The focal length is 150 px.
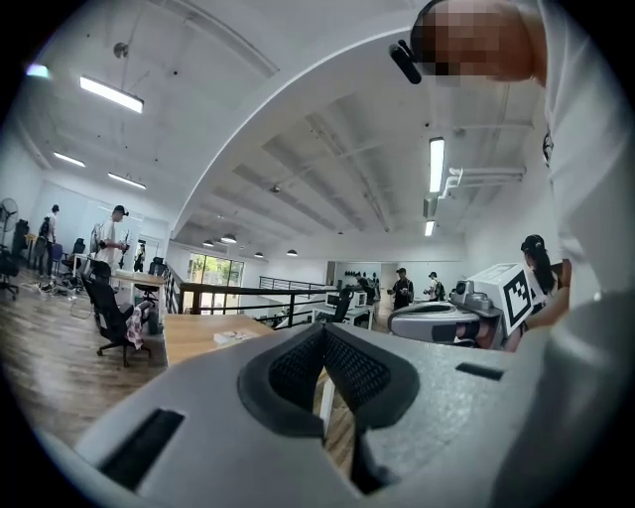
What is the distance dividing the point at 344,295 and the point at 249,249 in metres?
7.416

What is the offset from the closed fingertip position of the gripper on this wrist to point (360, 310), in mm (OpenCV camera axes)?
(709, 994, 2408)

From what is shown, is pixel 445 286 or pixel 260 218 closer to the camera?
pixel 445 286

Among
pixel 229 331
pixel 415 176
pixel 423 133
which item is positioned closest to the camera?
pixel 229 331

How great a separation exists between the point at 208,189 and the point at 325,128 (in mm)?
1909

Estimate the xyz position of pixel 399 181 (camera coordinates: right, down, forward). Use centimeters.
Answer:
(177.5, -158.4, 296.7)

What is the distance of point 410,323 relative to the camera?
13.8 centimetres

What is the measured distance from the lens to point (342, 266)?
22.346ft

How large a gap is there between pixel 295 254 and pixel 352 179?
16.526ft

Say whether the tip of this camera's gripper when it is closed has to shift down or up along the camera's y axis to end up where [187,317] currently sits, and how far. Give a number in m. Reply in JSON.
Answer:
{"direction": "down", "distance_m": 0.504}

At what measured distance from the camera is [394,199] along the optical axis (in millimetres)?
3736

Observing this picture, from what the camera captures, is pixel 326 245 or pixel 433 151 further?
pixel 326 245

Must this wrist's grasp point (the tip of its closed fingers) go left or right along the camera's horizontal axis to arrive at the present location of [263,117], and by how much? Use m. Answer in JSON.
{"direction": "left", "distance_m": 0.376}

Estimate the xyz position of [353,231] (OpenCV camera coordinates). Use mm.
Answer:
(1495, -885, 6591)

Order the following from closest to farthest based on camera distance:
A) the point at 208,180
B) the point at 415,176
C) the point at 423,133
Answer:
the point at 208,180 < the point at 423,133 < the point at 415,176

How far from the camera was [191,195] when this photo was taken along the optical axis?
5.698ft

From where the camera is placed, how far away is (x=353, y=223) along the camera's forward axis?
18.632 ft

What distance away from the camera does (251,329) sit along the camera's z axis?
1082mm

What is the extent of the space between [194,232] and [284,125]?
804.9cm

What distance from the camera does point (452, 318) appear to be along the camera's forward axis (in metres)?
0.120

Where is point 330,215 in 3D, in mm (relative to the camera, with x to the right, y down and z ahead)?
(419, -1418, 5853)

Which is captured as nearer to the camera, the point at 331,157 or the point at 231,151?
the point at 231,151

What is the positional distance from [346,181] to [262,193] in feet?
8.858

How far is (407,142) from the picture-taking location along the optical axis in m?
1.944

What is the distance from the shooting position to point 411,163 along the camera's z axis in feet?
7.756

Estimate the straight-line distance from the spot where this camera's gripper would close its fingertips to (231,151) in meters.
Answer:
1.478

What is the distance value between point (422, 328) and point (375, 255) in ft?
20.383
